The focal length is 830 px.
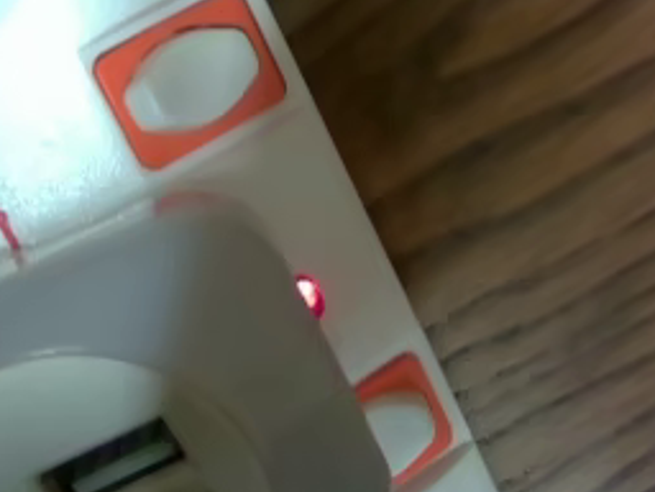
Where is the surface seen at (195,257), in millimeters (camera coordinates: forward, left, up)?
(88, 14, -1)

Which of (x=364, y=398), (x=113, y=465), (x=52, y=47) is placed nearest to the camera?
(x=113, y=465)

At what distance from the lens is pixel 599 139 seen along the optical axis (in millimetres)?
133

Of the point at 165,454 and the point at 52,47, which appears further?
the point at 52,47

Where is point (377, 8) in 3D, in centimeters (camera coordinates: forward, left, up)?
(12.4, -0.7, 3.5)

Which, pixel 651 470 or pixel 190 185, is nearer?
pixel 190 185

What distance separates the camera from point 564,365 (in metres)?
0.142

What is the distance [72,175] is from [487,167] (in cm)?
6.3

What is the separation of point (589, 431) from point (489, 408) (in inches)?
0.68

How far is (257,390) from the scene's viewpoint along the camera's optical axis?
8.4 centimetres

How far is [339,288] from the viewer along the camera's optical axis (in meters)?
0.131

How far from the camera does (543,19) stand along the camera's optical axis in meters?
0.127

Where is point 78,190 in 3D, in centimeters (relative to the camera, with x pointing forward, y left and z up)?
(12.0, 3.7, 0.8)

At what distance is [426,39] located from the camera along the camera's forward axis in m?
0.126

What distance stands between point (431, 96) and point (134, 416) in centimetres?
7.1

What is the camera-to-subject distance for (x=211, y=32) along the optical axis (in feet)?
0.389

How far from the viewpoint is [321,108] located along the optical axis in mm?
126

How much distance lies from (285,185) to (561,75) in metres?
0.044

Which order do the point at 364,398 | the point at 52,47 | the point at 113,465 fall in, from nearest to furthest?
the point at 113,465, the point at 52,47, the point at 364,398

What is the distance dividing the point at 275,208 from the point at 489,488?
0.060 m

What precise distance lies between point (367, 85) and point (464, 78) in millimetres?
14

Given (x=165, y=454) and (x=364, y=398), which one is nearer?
(x=165, y=454)

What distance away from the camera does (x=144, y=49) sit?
11.7cm
